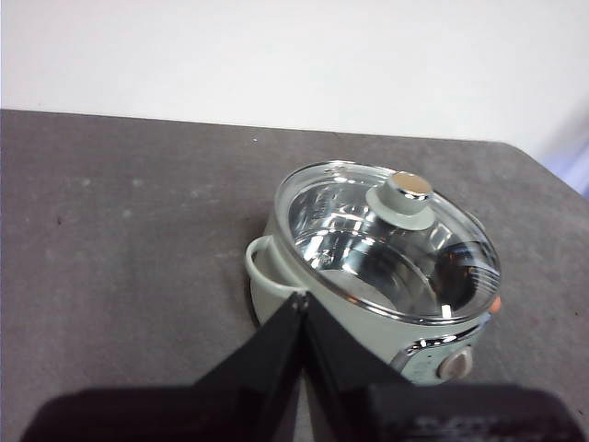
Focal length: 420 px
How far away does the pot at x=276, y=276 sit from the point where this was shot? 379 millimeters, roughly.
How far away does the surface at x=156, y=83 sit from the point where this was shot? 709 millimeters, roughly.
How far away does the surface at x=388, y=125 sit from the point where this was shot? 945 millimeters, roughly.
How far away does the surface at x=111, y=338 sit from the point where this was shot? 402 millimeters, roughly.
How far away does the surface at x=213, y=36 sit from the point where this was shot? 687 millimeters, roughly.
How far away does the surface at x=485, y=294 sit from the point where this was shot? 402 millimeters, roughly.
